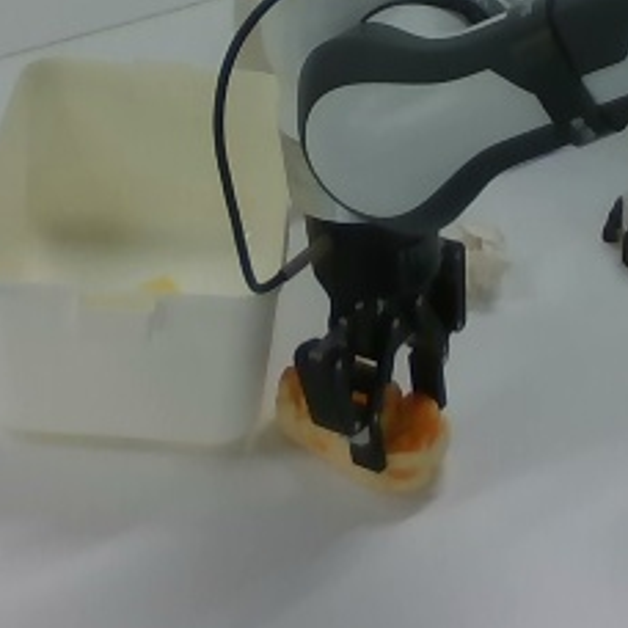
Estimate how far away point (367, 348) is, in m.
0.944
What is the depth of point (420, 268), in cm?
92.2
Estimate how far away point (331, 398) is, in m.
0.927
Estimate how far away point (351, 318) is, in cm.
93.1
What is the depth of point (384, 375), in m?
0.950
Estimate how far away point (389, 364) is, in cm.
95.2
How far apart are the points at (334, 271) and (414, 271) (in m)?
0.044
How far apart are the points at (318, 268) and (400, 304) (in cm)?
5.8
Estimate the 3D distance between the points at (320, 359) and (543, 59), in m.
0.294
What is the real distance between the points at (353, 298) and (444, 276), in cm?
10.0
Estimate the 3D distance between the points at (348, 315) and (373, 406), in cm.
6.2
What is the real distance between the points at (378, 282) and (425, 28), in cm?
21.4
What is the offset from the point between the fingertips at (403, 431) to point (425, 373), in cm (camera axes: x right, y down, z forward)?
1.4, -3.3, 1.2
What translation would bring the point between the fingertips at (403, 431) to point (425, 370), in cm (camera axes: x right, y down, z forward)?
1.4, -3.5, 1.1
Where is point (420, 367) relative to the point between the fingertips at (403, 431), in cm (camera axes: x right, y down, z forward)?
1.0, -3.6, 1.2
